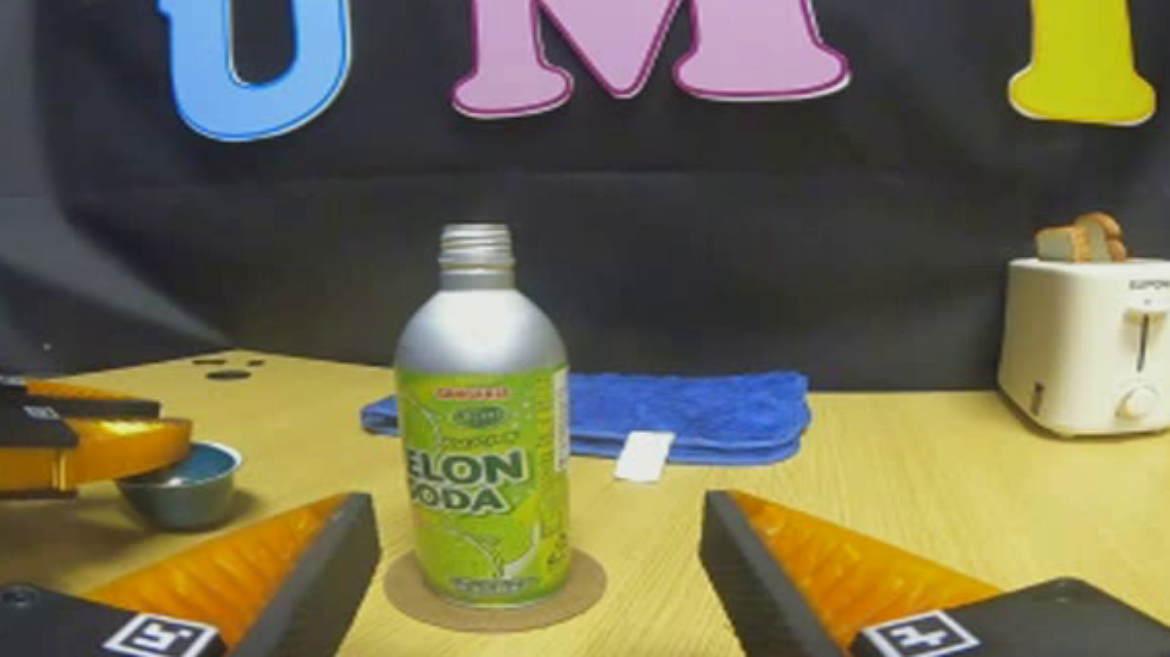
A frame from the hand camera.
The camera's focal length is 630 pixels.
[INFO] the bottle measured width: 6.3cm.
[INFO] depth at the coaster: 25.2cm.
